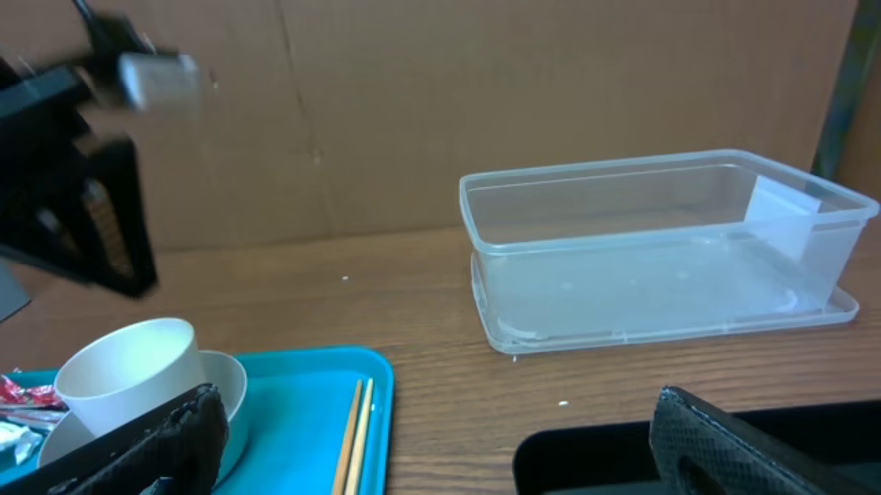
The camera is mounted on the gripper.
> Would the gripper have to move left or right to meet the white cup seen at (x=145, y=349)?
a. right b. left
b
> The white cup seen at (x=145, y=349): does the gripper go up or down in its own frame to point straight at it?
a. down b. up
a
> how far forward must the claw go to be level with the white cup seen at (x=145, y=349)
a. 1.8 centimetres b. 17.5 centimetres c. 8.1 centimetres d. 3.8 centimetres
b
